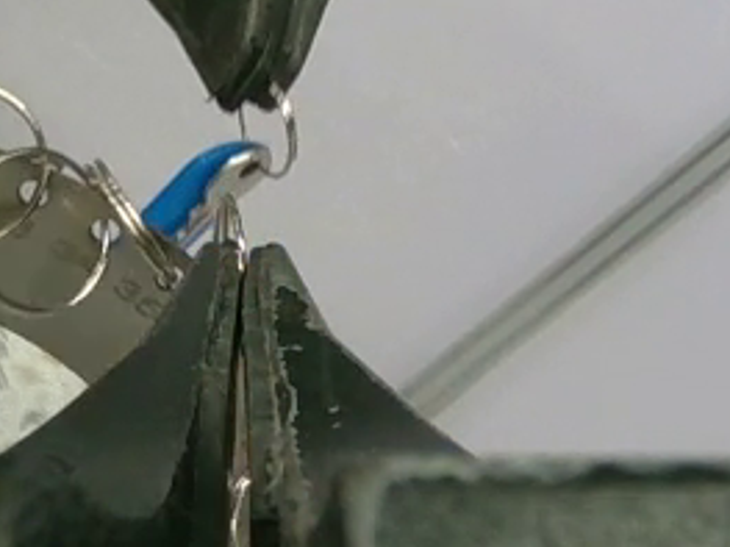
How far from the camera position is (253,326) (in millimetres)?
114

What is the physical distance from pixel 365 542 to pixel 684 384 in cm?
93.9

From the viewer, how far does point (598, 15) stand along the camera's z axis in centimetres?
89.6

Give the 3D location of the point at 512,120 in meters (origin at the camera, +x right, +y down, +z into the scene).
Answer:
(0.125, -0.132, 0.945)

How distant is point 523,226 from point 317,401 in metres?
0.944

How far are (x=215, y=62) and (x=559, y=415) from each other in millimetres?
857

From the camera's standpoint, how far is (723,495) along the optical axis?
0.036 meters

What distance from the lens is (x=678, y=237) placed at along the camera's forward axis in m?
1.006

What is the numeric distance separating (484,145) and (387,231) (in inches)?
4.62

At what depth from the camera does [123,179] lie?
89.8 centimetres

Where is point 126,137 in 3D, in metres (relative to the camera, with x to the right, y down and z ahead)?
(-0.196, -0.111, 0.873)

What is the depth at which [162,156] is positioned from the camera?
0.886m

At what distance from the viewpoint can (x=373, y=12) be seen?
851mm

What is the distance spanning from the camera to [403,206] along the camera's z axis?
3.217 ft

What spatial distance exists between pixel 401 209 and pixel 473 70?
0.146 metres

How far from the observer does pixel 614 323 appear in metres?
1.014

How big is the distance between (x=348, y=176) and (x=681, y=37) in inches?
11.96

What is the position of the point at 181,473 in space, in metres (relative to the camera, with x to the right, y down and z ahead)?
(-0.012, 0.013, 0.075)
